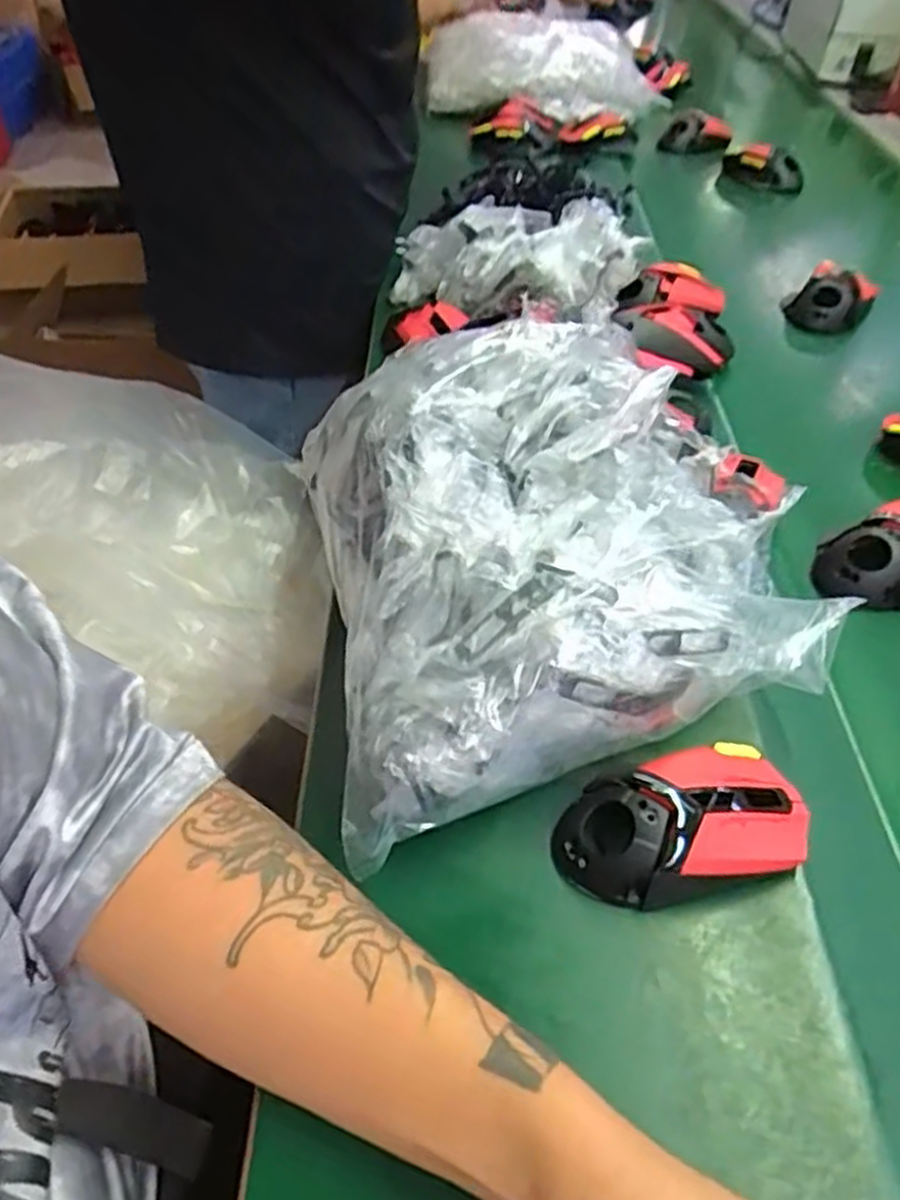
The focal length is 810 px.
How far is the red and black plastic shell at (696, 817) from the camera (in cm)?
39.6
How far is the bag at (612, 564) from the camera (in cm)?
44.7
